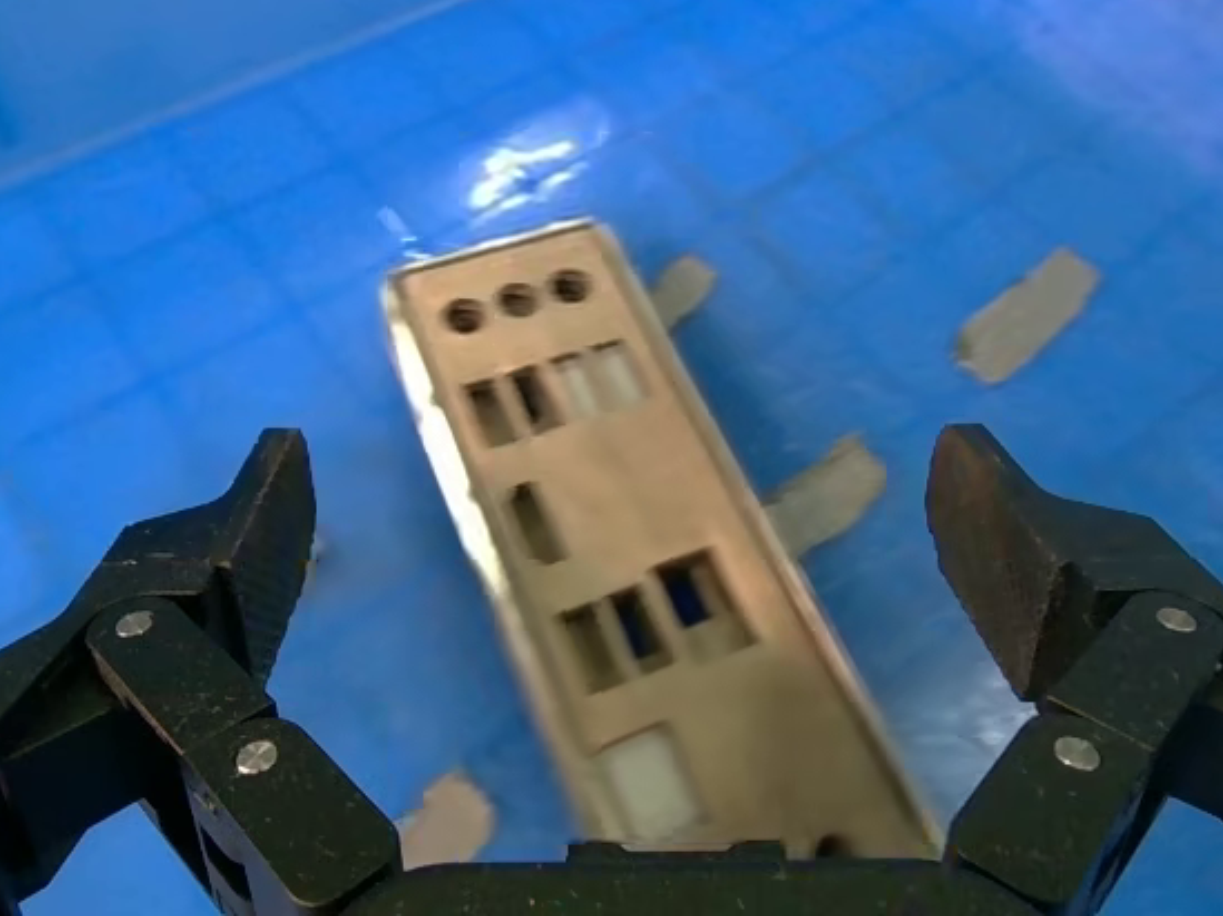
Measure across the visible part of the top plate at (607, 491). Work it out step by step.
Actual size ≈ 4.8 cm
Edge pixels: (508, 643), (762, 509)
Apparent size = sqrt((762 - 508)^2 + (643 - 509)^2) = 287 px
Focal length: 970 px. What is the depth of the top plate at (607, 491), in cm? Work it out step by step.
Distance from the camera = focal length * actual size / apparent size = 970 * 4.8 / 287 = 16.2 cm
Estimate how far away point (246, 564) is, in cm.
12.3
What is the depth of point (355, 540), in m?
0.172
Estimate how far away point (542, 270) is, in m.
0.187
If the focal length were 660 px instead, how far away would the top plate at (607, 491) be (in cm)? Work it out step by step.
Distance from the camera = focal length * actual size / apparent size = 660 * 4.8 / 287 = 11.0 cm
